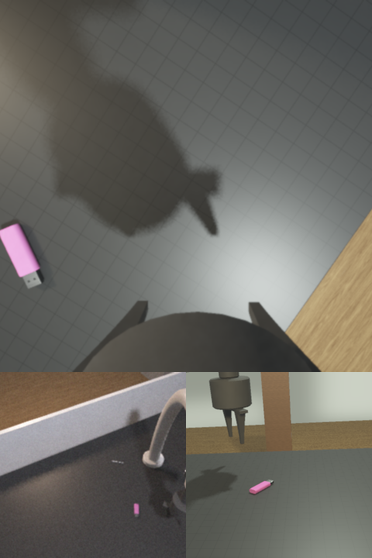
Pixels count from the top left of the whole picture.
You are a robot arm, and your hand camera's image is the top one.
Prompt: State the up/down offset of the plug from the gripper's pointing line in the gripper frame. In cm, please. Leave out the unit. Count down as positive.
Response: -1.4

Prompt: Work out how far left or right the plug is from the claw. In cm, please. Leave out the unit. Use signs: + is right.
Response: -14.3

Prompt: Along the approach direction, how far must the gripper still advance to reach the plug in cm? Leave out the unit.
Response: 4.8

